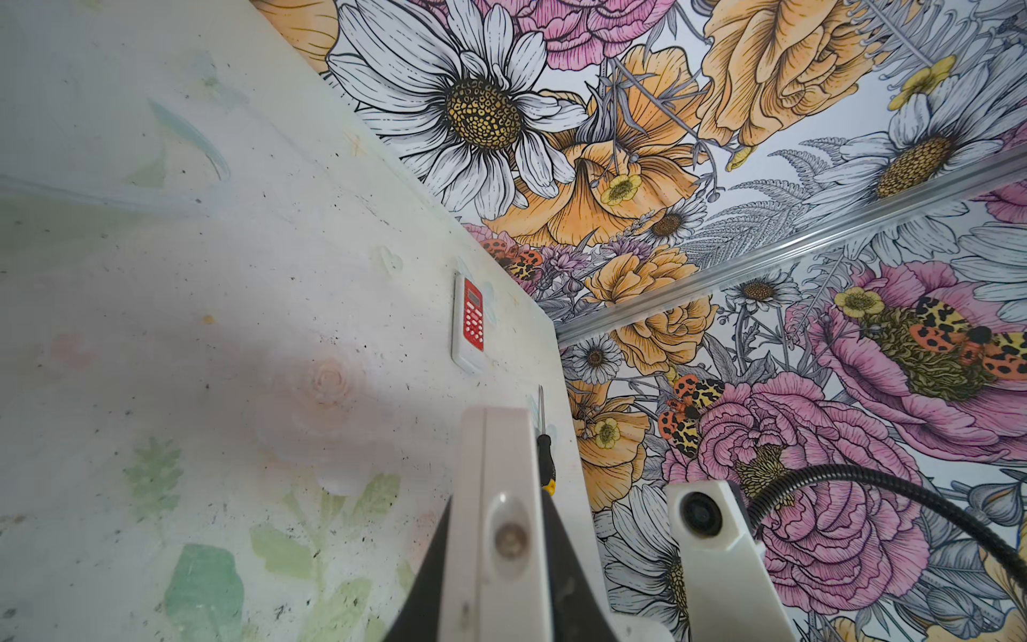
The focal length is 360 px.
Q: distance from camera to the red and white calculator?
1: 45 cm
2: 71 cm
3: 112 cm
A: 1
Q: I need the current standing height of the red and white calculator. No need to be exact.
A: 2 cm
